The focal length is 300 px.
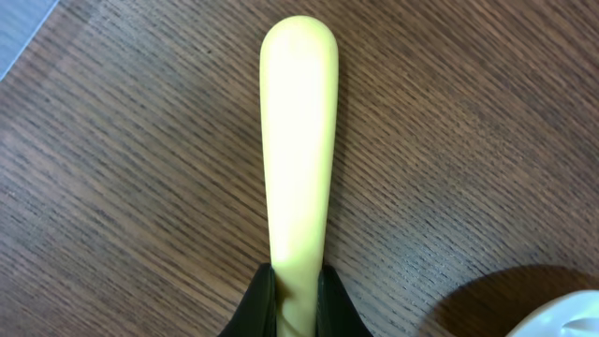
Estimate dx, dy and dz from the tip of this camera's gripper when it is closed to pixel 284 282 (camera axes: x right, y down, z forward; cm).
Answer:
(-0.3, -0.2, -0.7)

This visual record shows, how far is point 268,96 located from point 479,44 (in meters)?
0.066

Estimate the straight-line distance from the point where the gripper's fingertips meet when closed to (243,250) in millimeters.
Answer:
19

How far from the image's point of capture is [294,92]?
81 mm

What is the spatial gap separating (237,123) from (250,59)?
0.063 feet

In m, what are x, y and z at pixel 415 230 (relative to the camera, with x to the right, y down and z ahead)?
(0.038, 0.020, 0.097)

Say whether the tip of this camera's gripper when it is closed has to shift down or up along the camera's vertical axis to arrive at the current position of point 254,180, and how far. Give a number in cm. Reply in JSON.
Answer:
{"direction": "up", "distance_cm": 3.1}

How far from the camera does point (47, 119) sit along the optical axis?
0.090 metres

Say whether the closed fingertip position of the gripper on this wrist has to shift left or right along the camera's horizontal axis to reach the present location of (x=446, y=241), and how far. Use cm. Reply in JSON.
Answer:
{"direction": "right", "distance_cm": 4.9}

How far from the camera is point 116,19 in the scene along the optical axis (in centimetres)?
8.8

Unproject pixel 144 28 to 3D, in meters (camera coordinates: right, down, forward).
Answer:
(-0.045, -0.041, 0.088)

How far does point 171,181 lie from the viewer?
93 mm

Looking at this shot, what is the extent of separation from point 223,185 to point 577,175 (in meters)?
0.113

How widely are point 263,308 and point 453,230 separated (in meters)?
0.067

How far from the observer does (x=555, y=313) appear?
89mm

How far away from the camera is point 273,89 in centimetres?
8.3

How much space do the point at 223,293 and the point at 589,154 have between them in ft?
0.410

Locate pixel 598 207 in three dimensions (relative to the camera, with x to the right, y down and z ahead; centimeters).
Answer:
(9.8, 1.3, 9.8)

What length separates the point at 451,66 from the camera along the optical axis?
0.092 metres

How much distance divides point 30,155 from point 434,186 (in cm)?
12.5

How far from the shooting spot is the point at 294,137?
3.26 inches

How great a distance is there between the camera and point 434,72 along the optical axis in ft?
0.301
